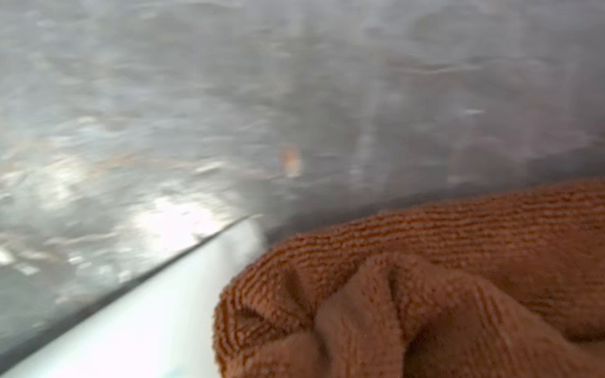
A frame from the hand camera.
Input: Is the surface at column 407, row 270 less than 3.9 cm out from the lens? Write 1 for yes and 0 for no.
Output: 0
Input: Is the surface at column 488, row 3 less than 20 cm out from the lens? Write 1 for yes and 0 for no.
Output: 1
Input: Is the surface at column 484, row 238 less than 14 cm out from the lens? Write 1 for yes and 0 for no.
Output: 1
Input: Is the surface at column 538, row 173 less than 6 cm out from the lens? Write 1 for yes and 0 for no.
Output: 0
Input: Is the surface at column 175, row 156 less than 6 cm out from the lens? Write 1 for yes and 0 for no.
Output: 0
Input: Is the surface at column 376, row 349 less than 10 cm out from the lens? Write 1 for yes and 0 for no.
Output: 1
